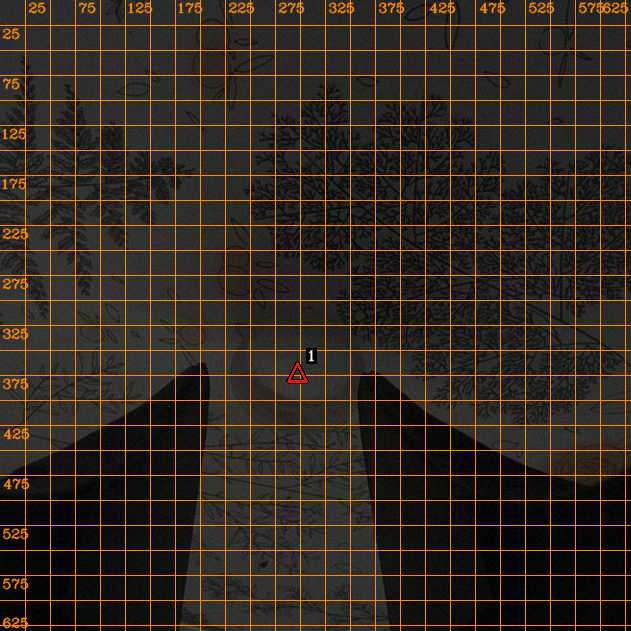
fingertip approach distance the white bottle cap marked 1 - 1.4 cm
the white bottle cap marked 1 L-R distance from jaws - right 0.4 cm
